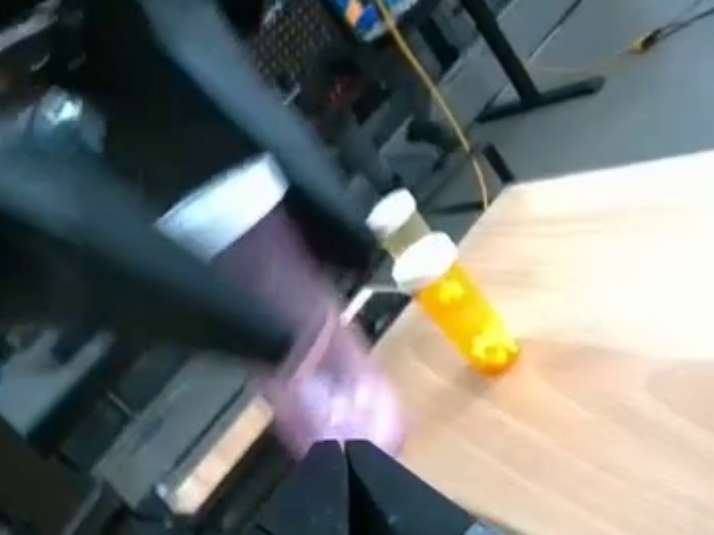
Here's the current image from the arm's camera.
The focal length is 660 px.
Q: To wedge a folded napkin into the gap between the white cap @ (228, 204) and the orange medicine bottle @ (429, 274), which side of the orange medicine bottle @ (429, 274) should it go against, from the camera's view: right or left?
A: left
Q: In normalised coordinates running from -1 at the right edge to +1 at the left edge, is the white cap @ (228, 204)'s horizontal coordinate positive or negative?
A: positive
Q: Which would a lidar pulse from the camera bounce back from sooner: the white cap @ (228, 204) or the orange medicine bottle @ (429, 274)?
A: the white cap
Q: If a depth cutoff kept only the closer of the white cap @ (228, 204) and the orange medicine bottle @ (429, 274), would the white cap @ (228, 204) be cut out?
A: no
